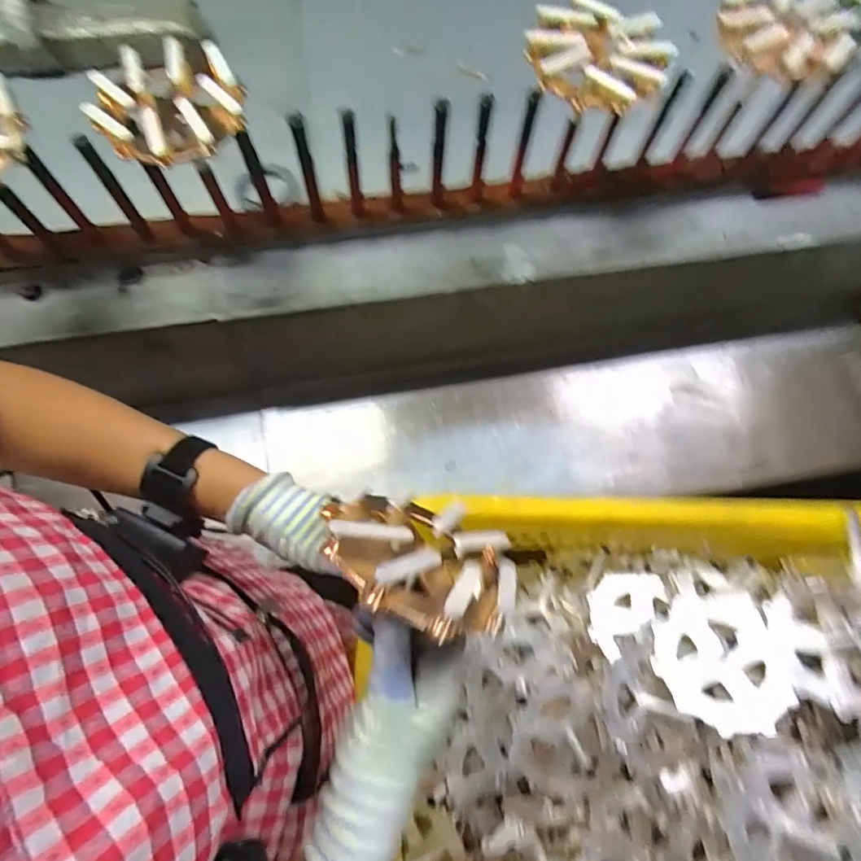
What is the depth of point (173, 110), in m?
0.455
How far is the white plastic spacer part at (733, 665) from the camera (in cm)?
55.7
